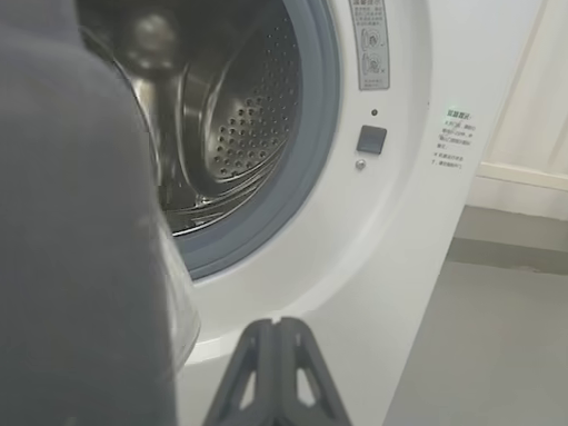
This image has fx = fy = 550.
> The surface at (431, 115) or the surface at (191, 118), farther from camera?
the surface at (191, 118)
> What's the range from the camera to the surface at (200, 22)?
roughly 66.5 centimeters
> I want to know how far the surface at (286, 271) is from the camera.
roughly 48.2 centimeters
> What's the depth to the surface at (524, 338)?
roughly 106.6 centimeters
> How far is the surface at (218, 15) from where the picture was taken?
roughly 65.6 centimeters
